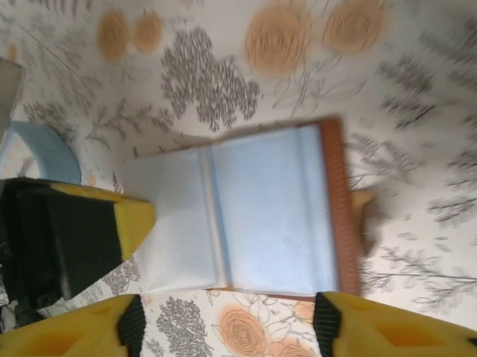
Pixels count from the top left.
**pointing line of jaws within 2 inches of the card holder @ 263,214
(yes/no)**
Yes

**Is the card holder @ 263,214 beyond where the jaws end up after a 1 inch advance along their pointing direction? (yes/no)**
Yes

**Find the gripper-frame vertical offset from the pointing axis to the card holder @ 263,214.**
Down: 0.8 inches

